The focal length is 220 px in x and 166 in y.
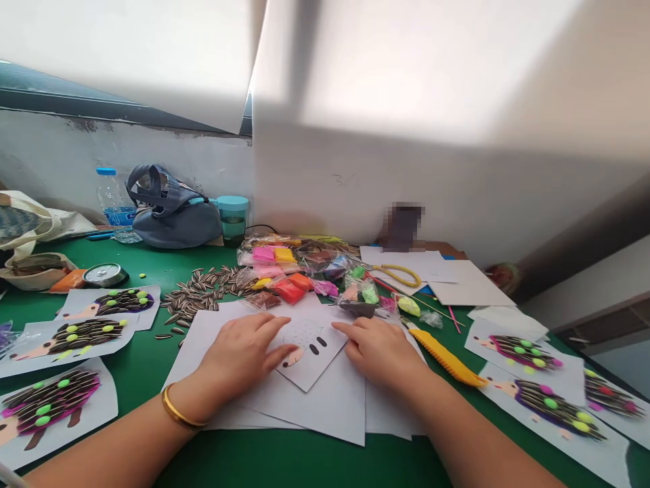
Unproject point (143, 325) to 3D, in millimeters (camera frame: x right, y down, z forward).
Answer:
(-302, 181, 316)

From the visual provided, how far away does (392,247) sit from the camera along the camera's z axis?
0.641 m

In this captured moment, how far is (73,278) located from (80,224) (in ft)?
0.809

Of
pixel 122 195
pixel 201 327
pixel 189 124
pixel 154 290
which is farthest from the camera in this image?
pixel 122 195

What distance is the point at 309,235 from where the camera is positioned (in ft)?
2.112

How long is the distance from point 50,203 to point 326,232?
0.776 metres

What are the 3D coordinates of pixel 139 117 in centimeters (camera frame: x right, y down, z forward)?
(-36.4, -32.8, 38.0)

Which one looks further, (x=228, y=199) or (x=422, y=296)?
(x=422, y=296)

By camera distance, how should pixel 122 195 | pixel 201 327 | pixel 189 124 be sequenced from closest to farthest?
1. pixel 201 327
2. pixel 189 124
3. pixel 122 195

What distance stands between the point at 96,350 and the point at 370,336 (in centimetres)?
39.4

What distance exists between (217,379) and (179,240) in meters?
0.428

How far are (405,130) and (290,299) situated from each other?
1.627ft

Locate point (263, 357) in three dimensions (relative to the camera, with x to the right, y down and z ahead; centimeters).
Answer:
(-7.8, 19.0, 25.8)

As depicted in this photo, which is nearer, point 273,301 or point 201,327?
point 201,327

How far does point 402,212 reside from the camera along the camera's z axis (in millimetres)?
598

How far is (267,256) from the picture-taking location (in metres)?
0.460

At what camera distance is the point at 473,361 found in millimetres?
403

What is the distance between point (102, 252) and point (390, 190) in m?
0.728

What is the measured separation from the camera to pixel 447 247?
714 mm

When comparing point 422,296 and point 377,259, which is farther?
point 377,259

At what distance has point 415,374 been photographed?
26.3 cm

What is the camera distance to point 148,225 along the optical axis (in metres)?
0.451

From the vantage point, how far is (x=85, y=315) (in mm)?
306
